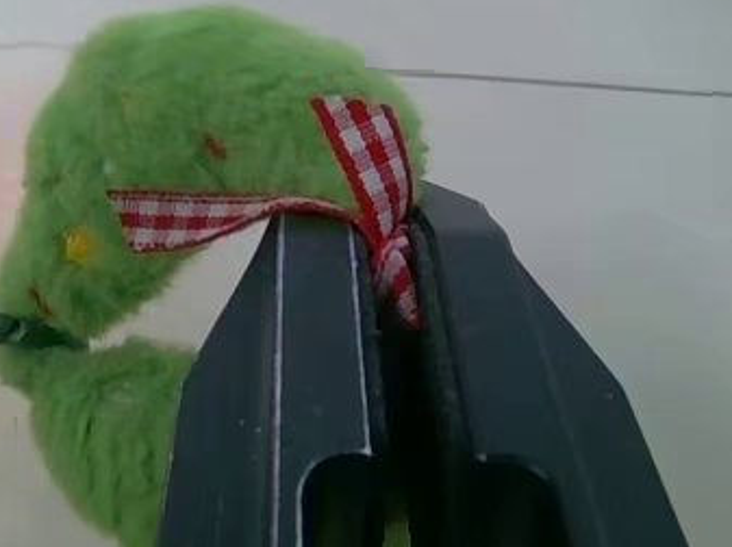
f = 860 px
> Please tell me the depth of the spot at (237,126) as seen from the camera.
roughly 92 millimetres
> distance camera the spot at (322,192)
roughly 85 millimetres
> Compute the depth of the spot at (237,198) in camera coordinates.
roughly 95 millimetres
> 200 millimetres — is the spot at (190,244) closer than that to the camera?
yes
